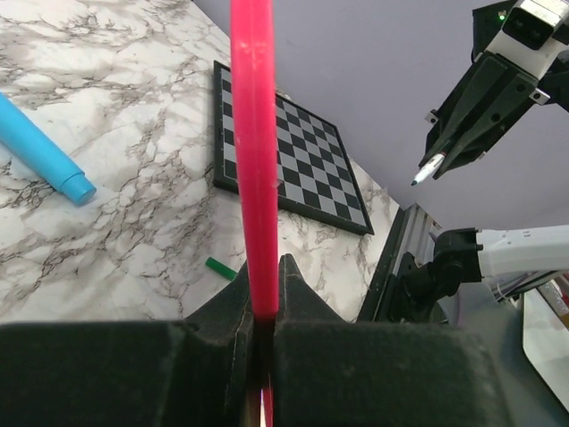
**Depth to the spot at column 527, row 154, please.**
Around 71.4 cm

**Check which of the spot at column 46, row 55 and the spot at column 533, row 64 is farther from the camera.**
The spot at column 46, row 55

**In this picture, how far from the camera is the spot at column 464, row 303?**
Around 72.2 cm

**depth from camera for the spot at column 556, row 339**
Around 87.1 cm

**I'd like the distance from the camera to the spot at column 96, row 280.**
Around 33.0 cm

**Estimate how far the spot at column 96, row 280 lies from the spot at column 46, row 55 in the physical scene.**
Around 32.6 cm

